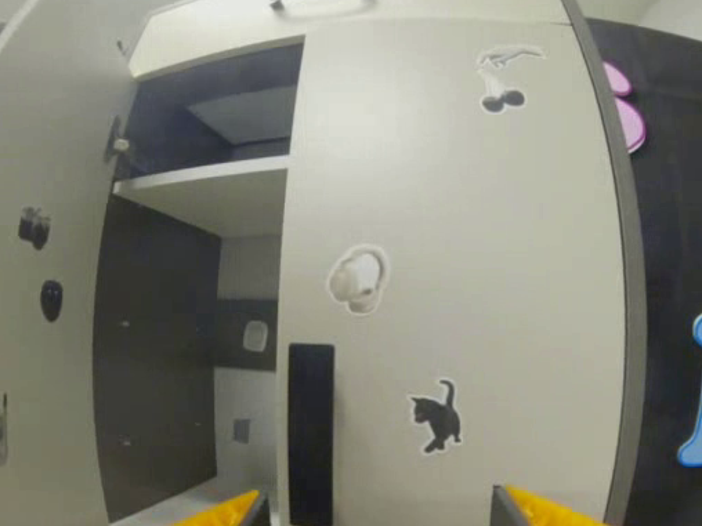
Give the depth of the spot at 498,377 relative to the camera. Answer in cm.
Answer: roughly 28.1 centimetres
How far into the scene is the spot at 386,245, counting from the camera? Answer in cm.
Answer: roughly 31.5 centimetres
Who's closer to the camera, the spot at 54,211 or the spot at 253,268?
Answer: the spot at 54,211
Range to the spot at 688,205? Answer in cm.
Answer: roughly 58.8 centimetres
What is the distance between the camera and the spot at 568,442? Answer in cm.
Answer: roughly 26.3 centimetres
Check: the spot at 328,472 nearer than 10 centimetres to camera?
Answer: no
